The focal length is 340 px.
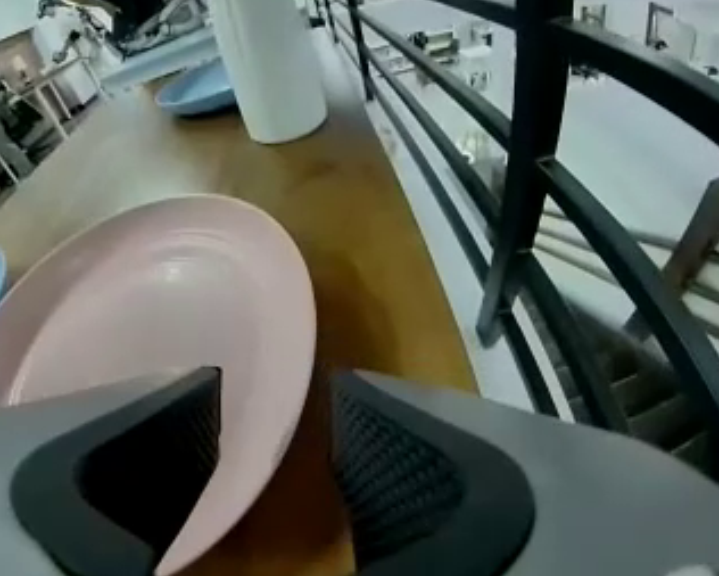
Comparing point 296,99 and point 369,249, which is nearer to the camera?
point 369,249

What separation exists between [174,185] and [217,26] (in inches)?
6.78

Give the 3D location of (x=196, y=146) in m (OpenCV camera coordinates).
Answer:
(-0.195, -0.169, 0.360)

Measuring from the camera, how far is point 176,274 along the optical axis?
0.217m

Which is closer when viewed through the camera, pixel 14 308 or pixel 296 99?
pixel 14 308

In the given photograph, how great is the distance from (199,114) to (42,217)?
0.274m

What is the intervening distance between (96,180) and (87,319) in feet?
0.892

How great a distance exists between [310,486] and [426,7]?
16.393 ft

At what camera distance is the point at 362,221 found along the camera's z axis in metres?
0.244

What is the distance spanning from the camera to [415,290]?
20.5cm

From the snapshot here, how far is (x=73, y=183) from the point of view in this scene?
366 mm

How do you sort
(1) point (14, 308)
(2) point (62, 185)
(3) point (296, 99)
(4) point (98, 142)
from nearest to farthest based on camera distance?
(1) point (14, 308), (3) point (296, 99), (2) point (62, 185), (4) point (98, 142)

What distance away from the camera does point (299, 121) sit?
0.320 metres

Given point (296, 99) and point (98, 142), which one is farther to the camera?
point (98, 142)

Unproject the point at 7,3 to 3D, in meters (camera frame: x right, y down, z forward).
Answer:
(-4.321, -3.414, 1.867)

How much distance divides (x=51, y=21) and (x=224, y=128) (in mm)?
5459

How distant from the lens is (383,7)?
345.6 centimetres

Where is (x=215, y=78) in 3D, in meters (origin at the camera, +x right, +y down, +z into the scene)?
(-0.253, -0.377, 0.506)

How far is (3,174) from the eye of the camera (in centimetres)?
232.6

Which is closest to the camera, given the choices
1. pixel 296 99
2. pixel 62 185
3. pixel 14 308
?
pixel 14 308

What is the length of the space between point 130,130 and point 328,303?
50.7 cm

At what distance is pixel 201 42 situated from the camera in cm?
85.5

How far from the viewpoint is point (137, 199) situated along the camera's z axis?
30.9cm
